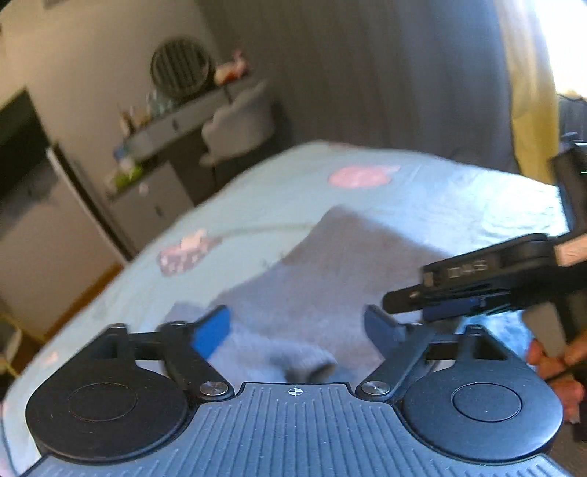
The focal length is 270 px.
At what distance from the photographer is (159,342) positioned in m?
0.082

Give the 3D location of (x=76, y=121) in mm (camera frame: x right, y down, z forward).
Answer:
(-1305, -734, 1131)

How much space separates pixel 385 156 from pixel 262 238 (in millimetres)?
334

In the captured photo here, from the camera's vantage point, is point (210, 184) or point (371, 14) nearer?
point (371, 14)

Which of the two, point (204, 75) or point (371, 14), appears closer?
point (371, 14)

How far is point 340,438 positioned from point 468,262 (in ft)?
0.498

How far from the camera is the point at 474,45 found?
671 mm

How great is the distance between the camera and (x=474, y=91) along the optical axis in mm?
795

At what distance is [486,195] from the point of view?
37.7cm

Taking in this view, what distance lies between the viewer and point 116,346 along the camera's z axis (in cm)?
7.6

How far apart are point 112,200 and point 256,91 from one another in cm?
95.1

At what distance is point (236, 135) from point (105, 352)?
1.425 metres

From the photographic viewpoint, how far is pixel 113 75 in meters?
1.184

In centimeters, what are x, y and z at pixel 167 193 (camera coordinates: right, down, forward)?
(-69.7, -27.9, 137.4)

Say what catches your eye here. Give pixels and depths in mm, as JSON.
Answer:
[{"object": "pants", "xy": [330, 264], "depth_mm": 339}, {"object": "pale green bedsheet", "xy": [459, 191], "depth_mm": 407}]

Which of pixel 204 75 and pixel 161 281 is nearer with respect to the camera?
pixel 161 281

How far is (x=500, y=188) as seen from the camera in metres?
0.373

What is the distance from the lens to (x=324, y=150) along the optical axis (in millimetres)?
701
